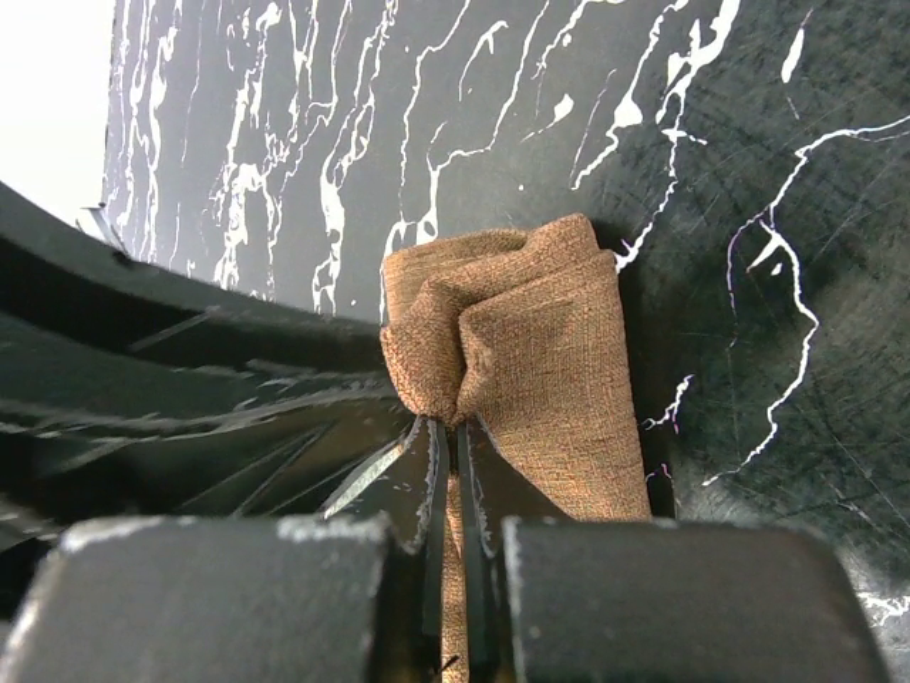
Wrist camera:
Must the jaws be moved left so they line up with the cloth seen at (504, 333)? no
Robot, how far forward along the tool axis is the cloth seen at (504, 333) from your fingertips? The cloth seen at (504, 333): 9 mm.
